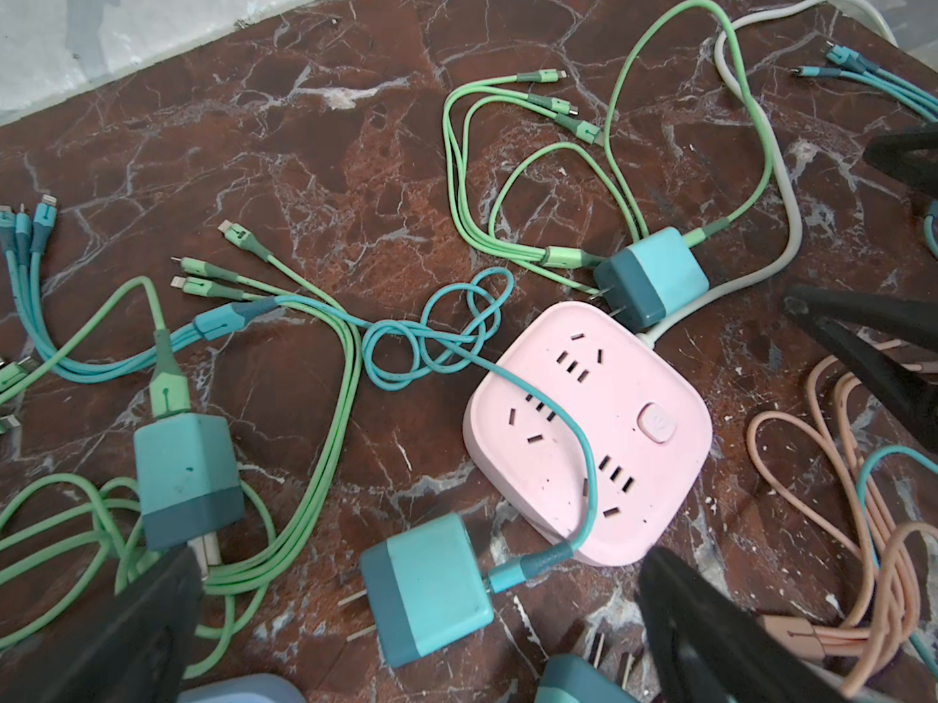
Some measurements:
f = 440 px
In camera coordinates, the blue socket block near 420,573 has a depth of 18 cm.
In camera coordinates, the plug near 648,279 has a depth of 24 cm.
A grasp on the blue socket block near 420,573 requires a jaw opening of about 5 cm.
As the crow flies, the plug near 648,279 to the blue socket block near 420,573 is 18 cm.
